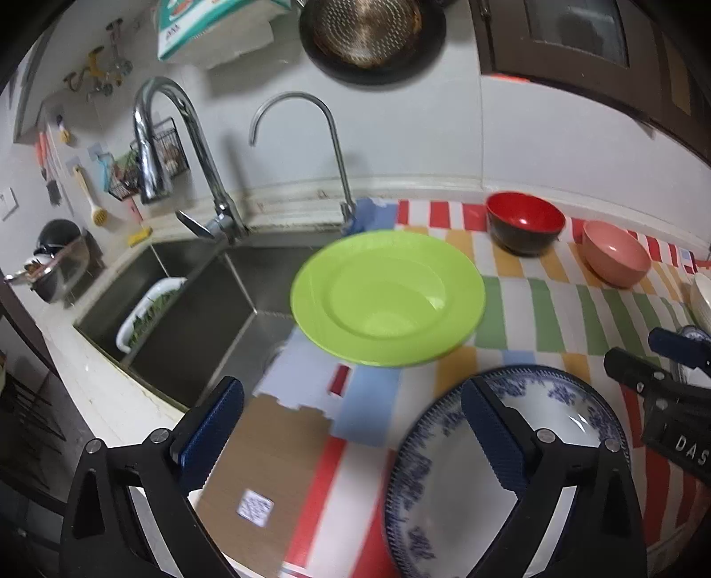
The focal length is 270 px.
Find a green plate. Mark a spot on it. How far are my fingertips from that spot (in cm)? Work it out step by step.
Where the fingertips would meet: at (351, 373), depth ≈ 13.1 cm
Green plate: at (378, 298), depth ≈ 29.0 cm
Forward = object depth - fingertip depth = 29.0 - 13.1 = 15.9 cm
Right of the fingertips ≈ 2.8 cm
Down from the fingertips ≈ -3.9 cm
Total distance = √(forward² + right² + down²) = √(15.9² + 2.8² + (-3.9)²) = 16.6 cm
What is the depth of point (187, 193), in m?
0.577
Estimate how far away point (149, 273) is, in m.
0.661
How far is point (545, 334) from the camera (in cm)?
22.1
